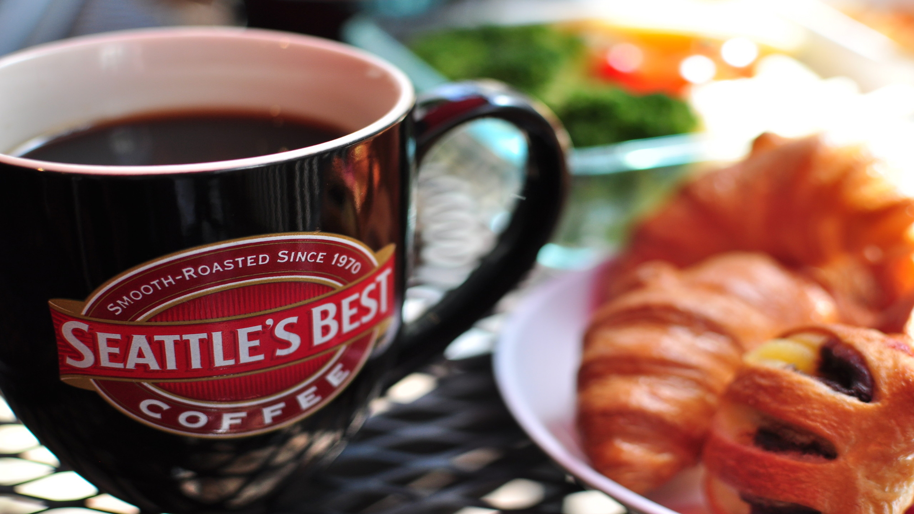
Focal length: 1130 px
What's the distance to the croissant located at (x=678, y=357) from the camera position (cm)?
28.2 centimetres
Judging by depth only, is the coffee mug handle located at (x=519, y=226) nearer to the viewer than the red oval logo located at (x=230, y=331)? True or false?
False
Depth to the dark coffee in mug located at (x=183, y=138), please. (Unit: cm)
27.2 centimetres
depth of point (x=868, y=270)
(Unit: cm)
31.8 centimetres
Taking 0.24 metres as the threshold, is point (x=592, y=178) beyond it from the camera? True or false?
True
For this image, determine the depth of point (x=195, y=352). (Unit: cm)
22.1 centimetres
